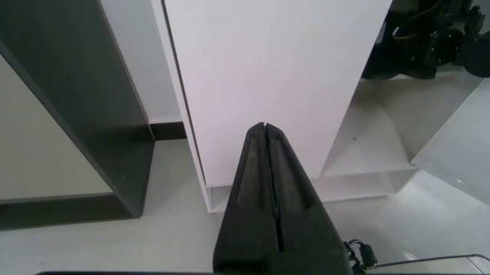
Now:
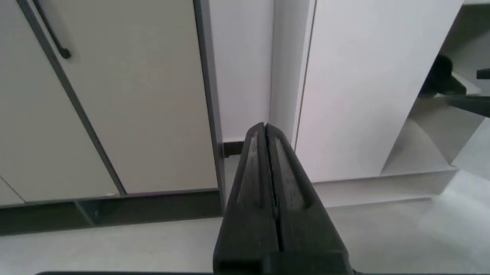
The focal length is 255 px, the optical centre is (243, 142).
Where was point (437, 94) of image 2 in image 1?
[399, 75]
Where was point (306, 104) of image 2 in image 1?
[190, 93]
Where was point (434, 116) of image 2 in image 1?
[400, 99]
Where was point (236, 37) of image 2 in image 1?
out of view
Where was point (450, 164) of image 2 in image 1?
[409, 162]
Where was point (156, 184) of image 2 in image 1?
[25, 188]
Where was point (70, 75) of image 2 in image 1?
out of view
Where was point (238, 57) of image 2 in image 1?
[136, 15]
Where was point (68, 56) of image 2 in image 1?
out of view
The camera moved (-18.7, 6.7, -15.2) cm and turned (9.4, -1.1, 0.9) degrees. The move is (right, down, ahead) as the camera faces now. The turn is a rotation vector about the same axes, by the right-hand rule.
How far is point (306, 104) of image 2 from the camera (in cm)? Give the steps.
Match in image 1: (190, 93)
Lens distortion: small
Corrected for the turn = (190, 93) rotated by (-9.4, 1.1, -0.9) degrees = (196, 136)
Disparity in x = 196 - 306 = -110 px
Pixels from centre = 196 - 243 = -47 px
Depth = (focal length * move right - pixels from centre * move ahead) / disparity = (255 * (-18.7) - (-47) * (-15.2)) / (-110) = (-4768.5 - 714.4) / (-110) = -5482.9 / (-110) = 49.8 cm
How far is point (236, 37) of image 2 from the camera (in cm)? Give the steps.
Match in image 1: out of view, so can't triangulate
Estimated depth: about 64.1 cm
